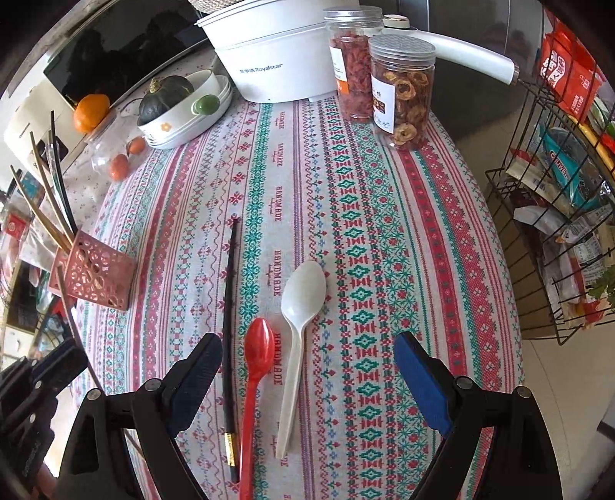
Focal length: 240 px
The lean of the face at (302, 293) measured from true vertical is 78 deg.
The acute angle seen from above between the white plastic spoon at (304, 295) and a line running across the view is 77 deg.
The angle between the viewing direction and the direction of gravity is 28 deg.
